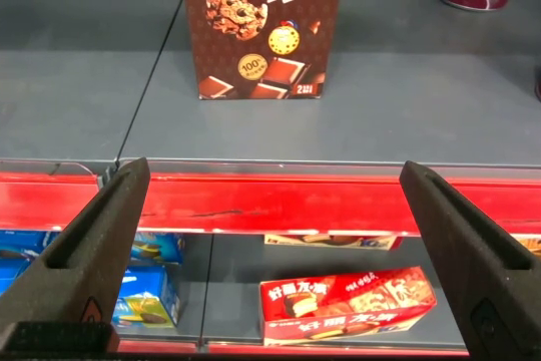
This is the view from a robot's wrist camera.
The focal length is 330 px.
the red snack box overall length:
25.0 cm
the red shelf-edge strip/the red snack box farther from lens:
the red snack box
